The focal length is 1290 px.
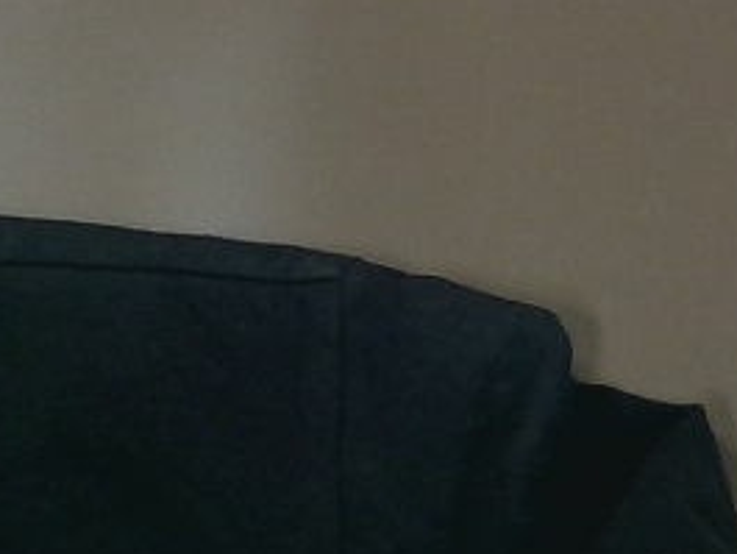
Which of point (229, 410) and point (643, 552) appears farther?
point (229, 410)

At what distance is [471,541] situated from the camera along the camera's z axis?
261mm

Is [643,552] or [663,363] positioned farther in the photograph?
[663,363]

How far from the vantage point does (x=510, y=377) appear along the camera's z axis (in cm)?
27.0

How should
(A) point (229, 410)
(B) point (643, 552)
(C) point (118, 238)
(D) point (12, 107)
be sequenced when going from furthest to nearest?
(D) point (12, 107) → (C) point (118, 238) → (A) point (229, 410) → (B) point (643, 552)

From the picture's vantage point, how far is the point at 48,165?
12.57 inches

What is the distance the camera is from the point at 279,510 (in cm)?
26.9

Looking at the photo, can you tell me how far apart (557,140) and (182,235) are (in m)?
0.09

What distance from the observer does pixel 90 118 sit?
324 millimetres

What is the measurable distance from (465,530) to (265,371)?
5.5 cm

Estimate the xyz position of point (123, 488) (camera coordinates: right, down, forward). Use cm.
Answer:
(-5.3, 4.5, 27.4)

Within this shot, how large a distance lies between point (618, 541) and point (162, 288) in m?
0.11

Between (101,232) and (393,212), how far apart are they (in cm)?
6.9

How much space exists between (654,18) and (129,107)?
13.3 cm

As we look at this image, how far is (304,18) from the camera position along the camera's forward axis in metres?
0.33

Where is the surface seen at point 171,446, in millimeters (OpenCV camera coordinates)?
(-43, 37, 277)

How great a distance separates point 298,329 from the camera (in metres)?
0.28

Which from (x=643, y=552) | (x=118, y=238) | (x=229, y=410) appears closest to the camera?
(x=643, y=552)

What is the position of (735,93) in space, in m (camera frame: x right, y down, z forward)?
(0.086, -0.043, 0.309)

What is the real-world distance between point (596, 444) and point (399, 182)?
0.08m

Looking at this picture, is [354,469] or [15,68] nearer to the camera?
[354,469]

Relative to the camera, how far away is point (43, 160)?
0.32m

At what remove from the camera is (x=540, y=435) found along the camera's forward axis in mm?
264
